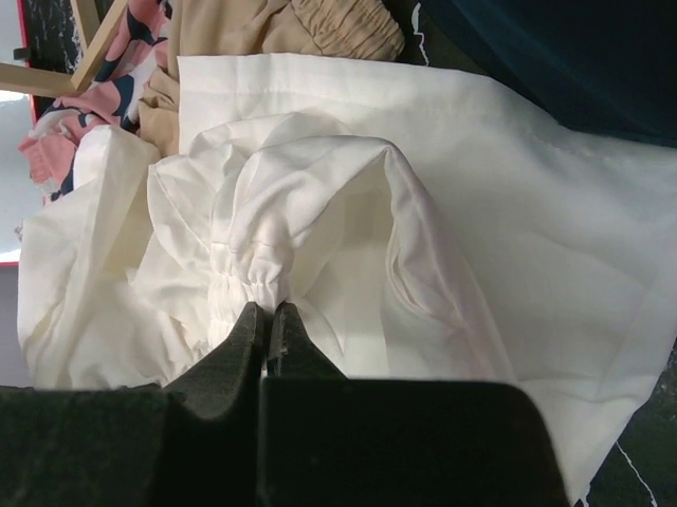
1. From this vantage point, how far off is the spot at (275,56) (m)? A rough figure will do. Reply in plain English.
The spot at (275,56) is at a depth of 0.27 m.
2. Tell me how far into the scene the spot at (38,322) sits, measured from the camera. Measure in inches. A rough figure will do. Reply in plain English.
Looking through the camera, the spot at (38,322) is about 11 in away.
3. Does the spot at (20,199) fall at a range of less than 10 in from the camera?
No.
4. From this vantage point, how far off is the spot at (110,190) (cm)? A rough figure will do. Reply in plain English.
In this image, the depth of the spot at (110,190) is roughly 28 cm.
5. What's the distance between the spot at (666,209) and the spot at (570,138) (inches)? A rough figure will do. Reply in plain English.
The estimated distance from the spot at (570,138) to the spot at (666,209) is 2 in.
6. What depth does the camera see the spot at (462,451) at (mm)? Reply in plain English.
The distance from the camera to the spot at (462,451) is 32 mm.
